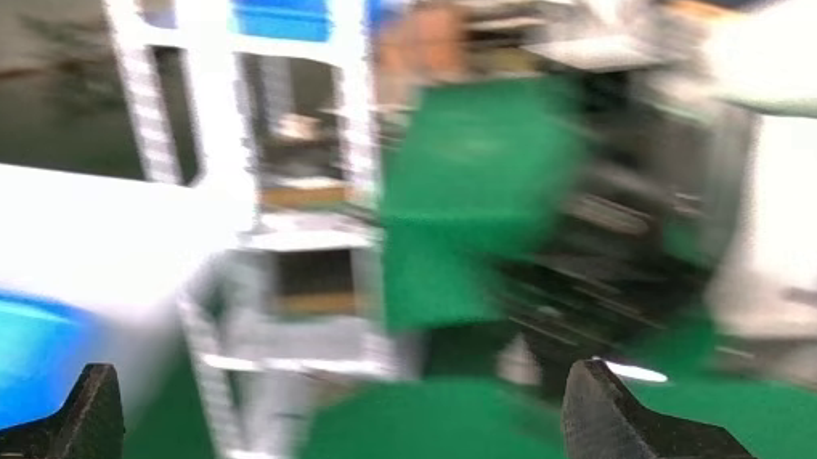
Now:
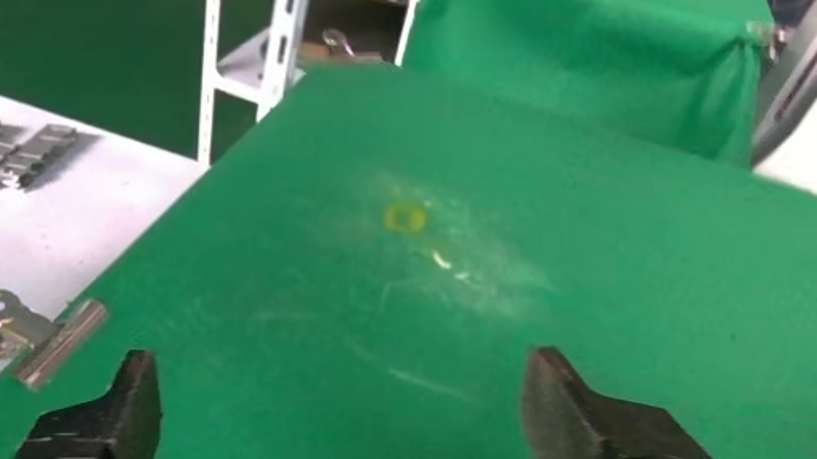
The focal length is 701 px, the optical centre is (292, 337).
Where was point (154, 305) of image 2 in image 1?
out of view
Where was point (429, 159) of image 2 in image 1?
out of view
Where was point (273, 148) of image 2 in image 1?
out of view
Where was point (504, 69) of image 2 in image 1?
[475, 294]
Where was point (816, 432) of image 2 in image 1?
out of view
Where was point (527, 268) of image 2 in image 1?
out of view
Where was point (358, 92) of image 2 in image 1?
[356, 428]
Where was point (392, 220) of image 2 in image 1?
out of view
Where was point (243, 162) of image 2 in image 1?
out of view
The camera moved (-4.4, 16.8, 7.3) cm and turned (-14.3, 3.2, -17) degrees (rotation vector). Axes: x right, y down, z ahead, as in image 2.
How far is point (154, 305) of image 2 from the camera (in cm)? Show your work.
In image 1: out of view, so can't triangulate
Estimated depth: about 43.5 cm
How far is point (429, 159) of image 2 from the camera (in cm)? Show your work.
In image 1: out of view, so can't triangulate
Estimated depth: about 63.0 cm
